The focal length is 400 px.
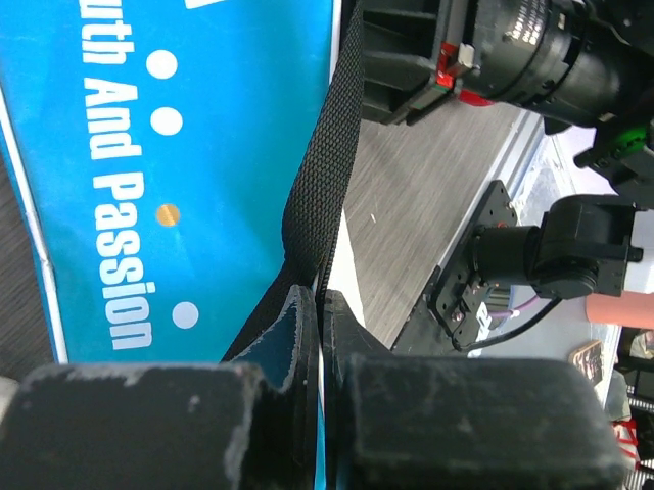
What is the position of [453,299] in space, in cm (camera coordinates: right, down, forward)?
(12.8, 5.4, 41.0)

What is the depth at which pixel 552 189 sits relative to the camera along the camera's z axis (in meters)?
0.610

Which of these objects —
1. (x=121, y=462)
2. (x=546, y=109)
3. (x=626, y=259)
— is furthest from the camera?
(x=626, y=259)

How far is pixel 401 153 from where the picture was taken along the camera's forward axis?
37.2cm

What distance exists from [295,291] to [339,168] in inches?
1.84

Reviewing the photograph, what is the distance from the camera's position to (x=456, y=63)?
0.168 m

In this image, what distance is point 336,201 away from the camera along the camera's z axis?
14.6 cm

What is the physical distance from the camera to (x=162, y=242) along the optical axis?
20.1 cm

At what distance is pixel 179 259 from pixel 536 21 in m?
0.209

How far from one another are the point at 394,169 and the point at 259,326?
0.248 m

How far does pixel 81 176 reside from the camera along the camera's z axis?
185 mm

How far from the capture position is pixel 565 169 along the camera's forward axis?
649 mm

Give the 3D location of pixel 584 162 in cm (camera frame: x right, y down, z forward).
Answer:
(15.3, -5.1, 23.8)

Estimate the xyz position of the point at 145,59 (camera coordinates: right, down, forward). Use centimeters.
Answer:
(-8.8, -9.1, 19.2)

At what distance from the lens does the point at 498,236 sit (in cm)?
41.6

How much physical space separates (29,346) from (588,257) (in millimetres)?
385

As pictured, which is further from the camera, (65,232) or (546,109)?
(546,109)

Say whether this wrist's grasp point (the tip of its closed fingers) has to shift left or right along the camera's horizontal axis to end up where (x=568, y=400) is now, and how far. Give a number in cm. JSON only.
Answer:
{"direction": "right", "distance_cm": 2.3}

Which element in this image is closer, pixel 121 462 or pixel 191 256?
pixel 121 462

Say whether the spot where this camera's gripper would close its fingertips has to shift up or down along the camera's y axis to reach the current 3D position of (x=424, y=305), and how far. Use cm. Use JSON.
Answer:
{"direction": "down", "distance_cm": 3.9}

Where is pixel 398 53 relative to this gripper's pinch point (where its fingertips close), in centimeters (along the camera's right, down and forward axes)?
(3.4, -10.3, 2.5)

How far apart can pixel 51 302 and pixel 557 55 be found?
10.55 inches

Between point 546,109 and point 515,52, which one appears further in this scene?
point 546,109

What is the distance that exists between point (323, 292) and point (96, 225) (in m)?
0.121

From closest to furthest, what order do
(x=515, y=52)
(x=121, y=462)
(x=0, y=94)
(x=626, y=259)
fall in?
(x=121, y=462) < (x=0, y=94) < (x=515, y=52) < (x=626, y=259)

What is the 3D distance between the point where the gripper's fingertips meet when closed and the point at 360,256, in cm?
18.7

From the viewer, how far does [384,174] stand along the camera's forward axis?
0.356m
